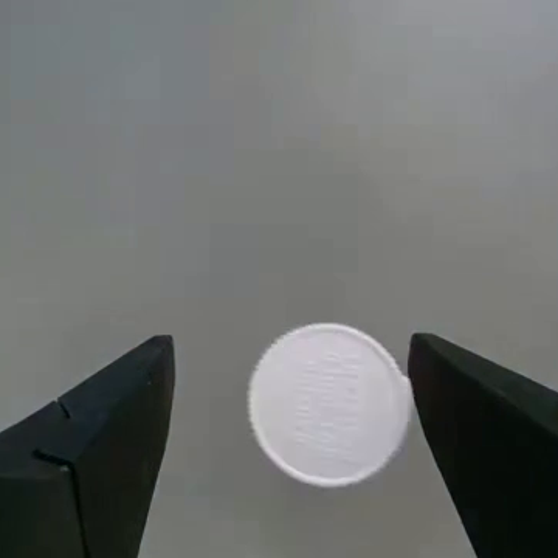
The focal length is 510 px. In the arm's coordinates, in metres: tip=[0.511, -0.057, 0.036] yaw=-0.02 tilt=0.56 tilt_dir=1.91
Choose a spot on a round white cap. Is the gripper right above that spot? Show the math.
Round white cap: at (329, 405)
Spot straight below the gripper: (307, 363)
Offset right in the image ≈ 0.006 m
Offset up in the image ≈ -0.007 m
Image right, in the arm's axes = (cos(yaw), sin(yaw)) = (cos(-0.02), sin(-0.02)) = (1.000, -0.020)
Image up, in the arm's axes = (-sin(yaw), cos(yaw)) = (0.020, 1.000)
Move = offset right · image right + offset up · image up = 0.006 · (1.000, -0.020) + (-0.007) · (0.020, 1.000) = (0.006, -0.007) m
Goal = tip + move = (0.511, -0.057) + (0.006, -0.007) = (0.517, -0.064) m
Length of the move = √(0.006² + (-0.007)²) = 0.009 m
Lined up (within 0.02 m)? 0.009 < 0.02, so yes
